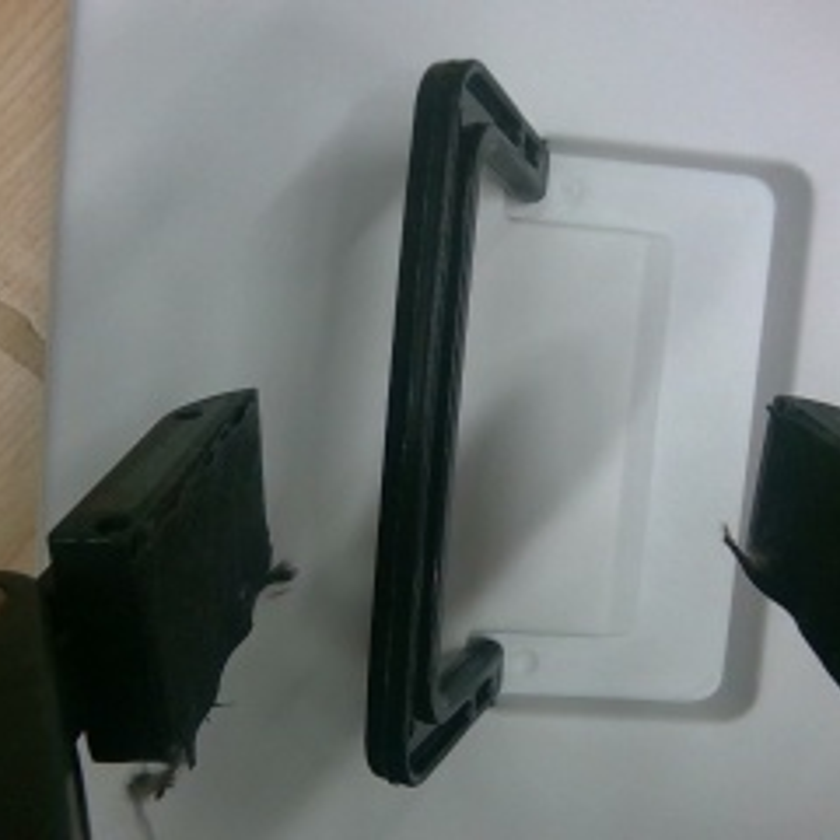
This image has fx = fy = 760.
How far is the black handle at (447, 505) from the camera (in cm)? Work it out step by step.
Physical size ≈ 10.3 cm
Edges: (422, 783), (487, 72)
Size in pixels = sqrt((487 - 422)^2 + (783 - 72)^2) = 714 px
Distance from the camera = focal length * physical size / size in pixels = 760 * 10.3 / 714 = 11.0 cm
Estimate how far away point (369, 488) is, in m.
0.150
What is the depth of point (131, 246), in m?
0.145
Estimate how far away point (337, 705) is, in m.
0.152
